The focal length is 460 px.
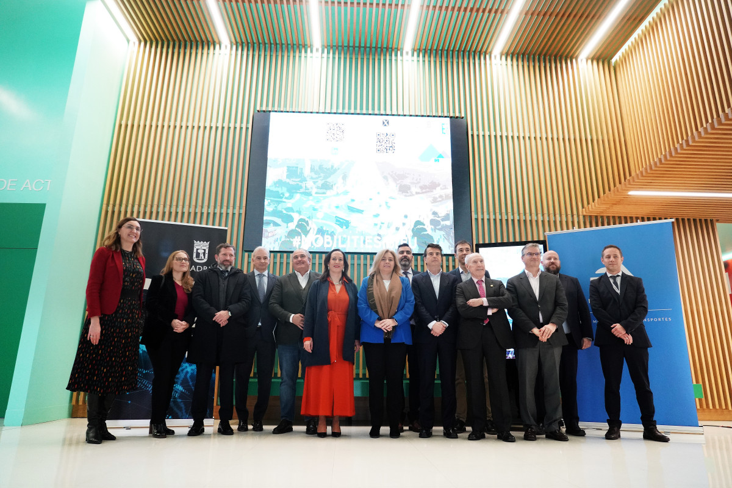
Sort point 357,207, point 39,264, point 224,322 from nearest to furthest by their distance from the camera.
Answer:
point 224,322 → point 39,264 → point 357,207

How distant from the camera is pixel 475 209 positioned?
5801 mm

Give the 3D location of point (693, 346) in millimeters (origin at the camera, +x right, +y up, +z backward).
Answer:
(3955, -1242, -5523)

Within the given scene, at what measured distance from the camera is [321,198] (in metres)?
5.56

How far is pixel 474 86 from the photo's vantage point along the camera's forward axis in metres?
6.23

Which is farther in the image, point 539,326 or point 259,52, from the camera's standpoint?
point 259,52

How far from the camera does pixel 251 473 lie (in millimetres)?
2209

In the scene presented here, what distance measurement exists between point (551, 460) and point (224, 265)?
2712 mm

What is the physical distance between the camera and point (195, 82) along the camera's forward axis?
239 inches

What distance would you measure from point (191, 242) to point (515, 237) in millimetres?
3805

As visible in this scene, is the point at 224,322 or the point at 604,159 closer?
the point at 224,322

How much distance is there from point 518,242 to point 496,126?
206cm

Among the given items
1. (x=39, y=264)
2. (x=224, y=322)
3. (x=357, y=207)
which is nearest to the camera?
(x=224, y=322)

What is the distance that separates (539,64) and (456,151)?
194 centimetres

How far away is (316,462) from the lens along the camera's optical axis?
2.48m

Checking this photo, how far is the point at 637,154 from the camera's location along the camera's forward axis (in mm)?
5965

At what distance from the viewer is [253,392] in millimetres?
4840

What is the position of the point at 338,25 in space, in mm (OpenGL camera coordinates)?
(-353, 2835, -5941)

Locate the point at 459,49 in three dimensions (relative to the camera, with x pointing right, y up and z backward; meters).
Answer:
(1.29, 2.69, -6.31)

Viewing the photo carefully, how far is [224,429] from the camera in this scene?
137 inches

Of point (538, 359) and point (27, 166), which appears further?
point (27, 166)

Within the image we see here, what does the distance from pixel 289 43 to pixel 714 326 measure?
6492mm

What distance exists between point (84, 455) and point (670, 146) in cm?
645
